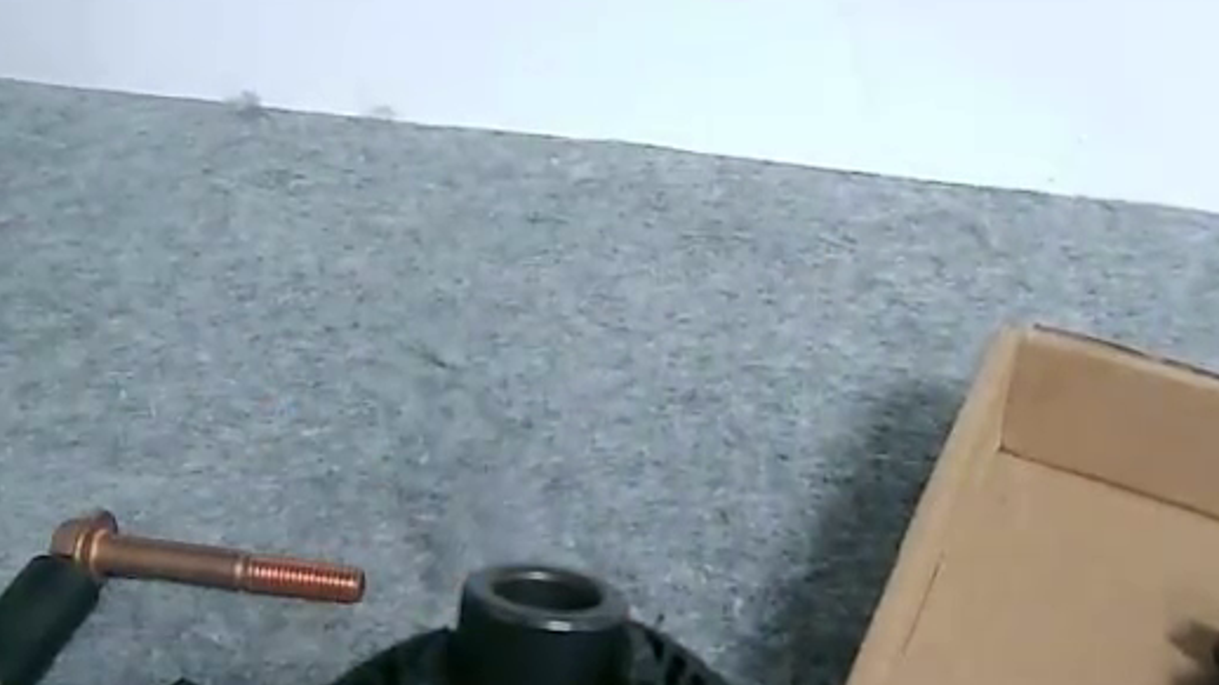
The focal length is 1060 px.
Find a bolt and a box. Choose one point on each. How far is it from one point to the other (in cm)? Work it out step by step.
Bolt: at (92, 537), depth: about 25.8 cm
Box: at (1116, 502), depth: about 29.5 cm
Offset across the image: about 26.6 cm
Depth offset = 29.5 - 25.8 = 3.7 cm
Distance = sqrt(offset across the image^2 + depth offset^2) = sqrt(26.6^2 + 3.7^2) = 26.9 cm
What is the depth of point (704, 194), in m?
0.426
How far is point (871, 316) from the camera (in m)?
0.364
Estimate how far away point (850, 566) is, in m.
0.275
